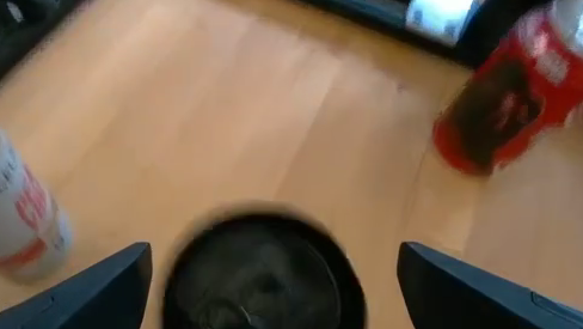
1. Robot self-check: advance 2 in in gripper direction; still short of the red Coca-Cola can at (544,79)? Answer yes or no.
Yes.
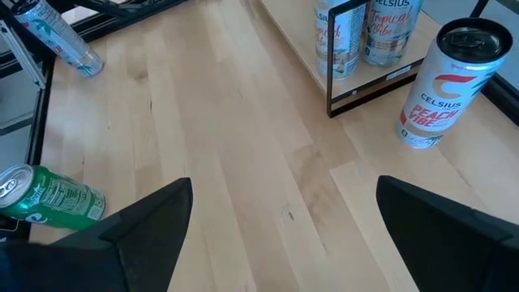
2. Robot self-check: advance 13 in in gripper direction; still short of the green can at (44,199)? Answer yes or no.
No.
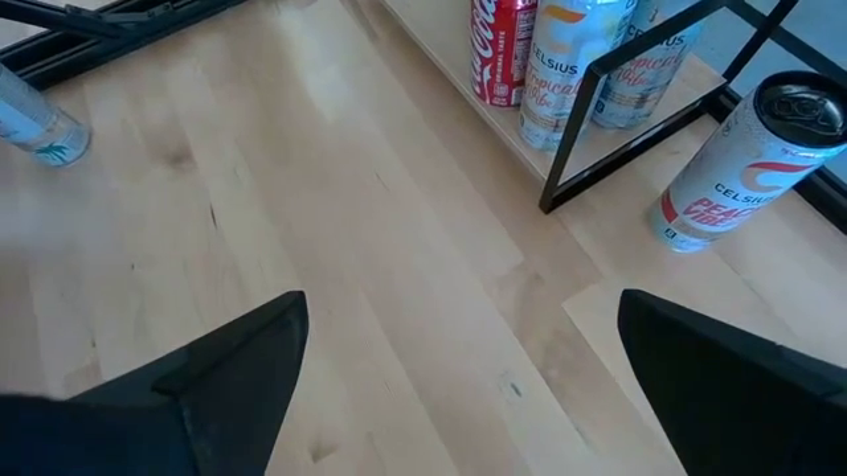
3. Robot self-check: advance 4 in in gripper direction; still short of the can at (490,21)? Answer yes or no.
Yes.
